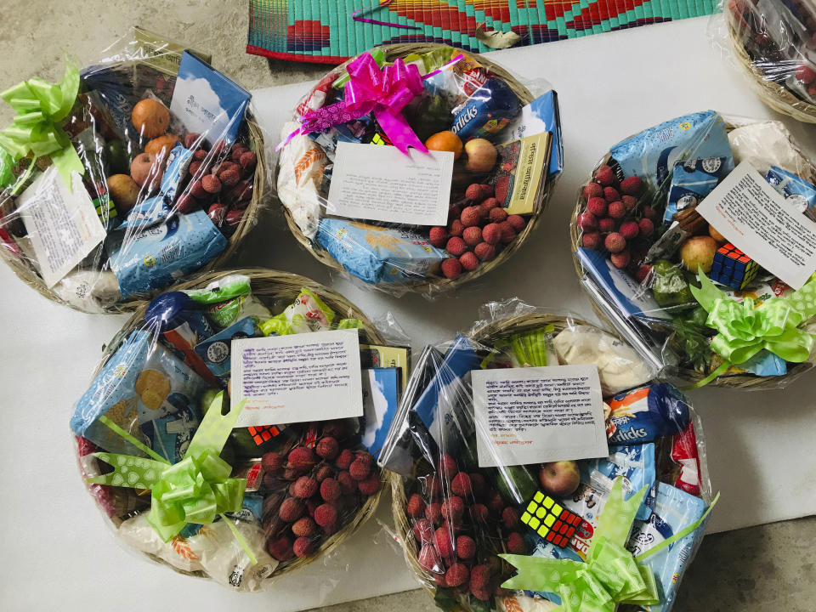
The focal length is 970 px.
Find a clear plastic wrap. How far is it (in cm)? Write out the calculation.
Location: (254, 461)
Edge pixels: (111, 523), (392, 321)
Apparent size = sqrt((392 - 111)**2 + (523 - 321)**2) = 346 px
Real size ~ 49.2 cm
Distance from the camera = focal length * real size / apparent size = 970 * 49.2 / 346 = 137.9 cm
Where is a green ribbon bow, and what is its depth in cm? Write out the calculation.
Location: (184, 477)
Edge pixels: (89, 478), (246, 480)
Apparent size = sqrt((246 - 89)**2 + (480 - 478)**2) = 157 px
Real size ~ 21.5 cm
Distance from the camera = focal length * real size / apparent size = 970 * 21.5 / 157 = 132.8 cm
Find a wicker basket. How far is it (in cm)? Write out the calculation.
Location: (280, 291)
Edge pixels: (242, 271), (337, 546)
Apparent size = sqrt((337 - 242)**2 + (546 - 271)**2) = 291 px
Real size ~ 44.2 cm
Distance from the camera = focal length * real size / apparent size = 970 * 44.2 / 291 = 147.3 cm
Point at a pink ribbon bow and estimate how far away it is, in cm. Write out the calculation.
Location: (372, 100)
Edge pixels: (279, 144), (422, 88)
Apparent size = sqrt((422 - 279)**2 + (144 - 88)**2) = 154 px
Real size ~ 24.0 cm
Distance from the camera = focal length * real size / apparent size = 970 * 24.0 / 154 = 151.2 cm
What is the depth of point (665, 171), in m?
1.486
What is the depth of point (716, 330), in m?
1.437
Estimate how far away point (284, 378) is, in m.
1.404
